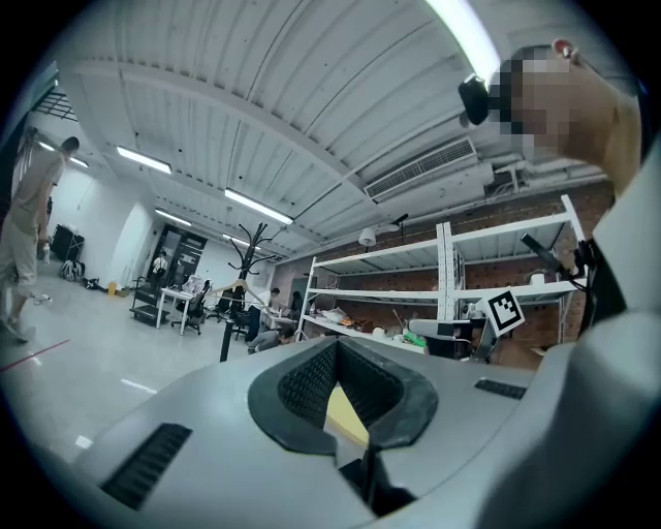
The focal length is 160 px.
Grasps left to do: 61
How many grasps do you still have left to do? 61 grasps
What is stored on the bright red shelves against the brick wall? The shelves are white, not red, and hold assorted clutter.
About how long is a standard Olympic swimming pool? 50 metres
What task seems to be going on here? Someone seems to be working with the gripper at a pale surface, though the exact task isn't clear.
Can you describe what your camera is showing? A fisheye view of a workshop-like room with dark gripper jaws over a pale surface, a person close by on the right, white shelves along a brick wall, and desks and other people further back.
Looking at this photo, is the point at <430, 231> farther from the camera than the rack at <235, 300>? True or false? True
